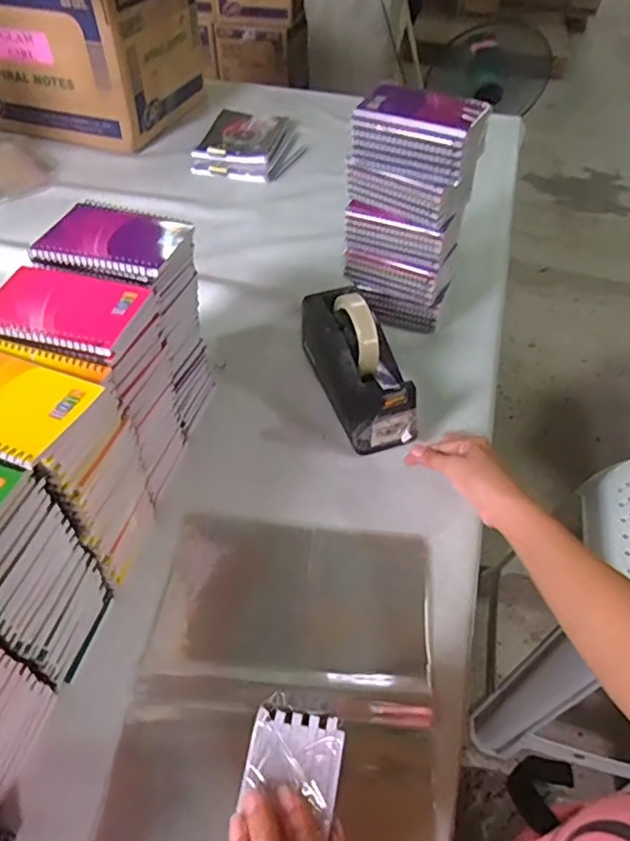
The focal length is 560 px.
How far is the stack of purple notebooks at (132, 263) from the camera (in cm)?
62.4
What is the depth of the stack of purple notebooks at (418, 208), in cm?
71.3
